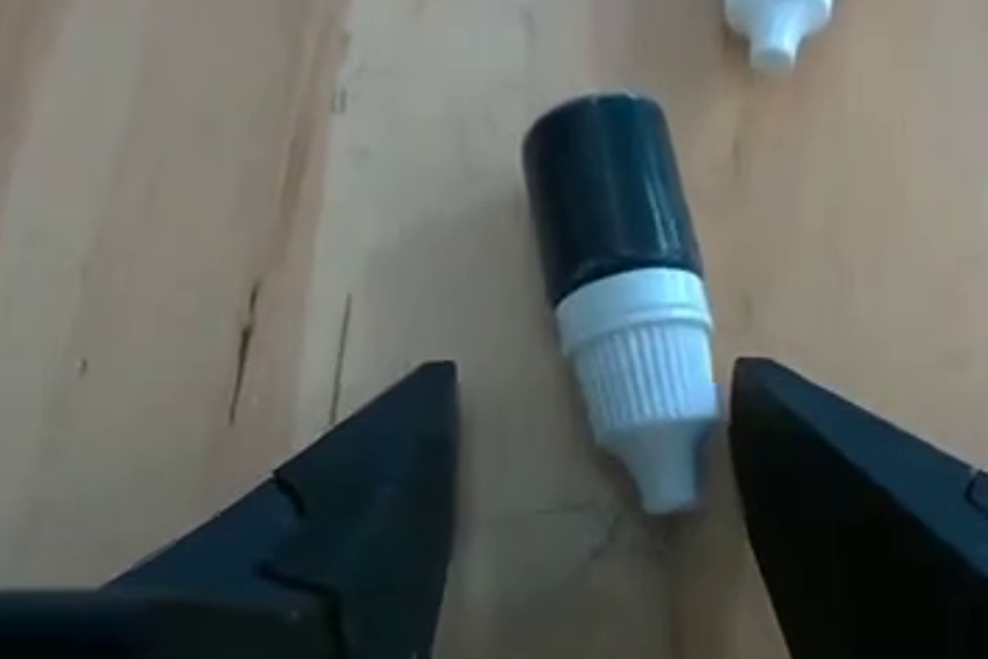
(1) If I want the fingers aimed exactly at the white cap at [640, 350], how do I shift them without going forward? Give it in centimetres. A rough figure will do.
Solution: 0 cm right and 1 cm up should do it.
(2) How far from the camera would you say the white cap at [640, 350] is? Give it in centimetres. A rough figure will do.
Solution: The white cap at [640, 350] sits about 10 cm away.
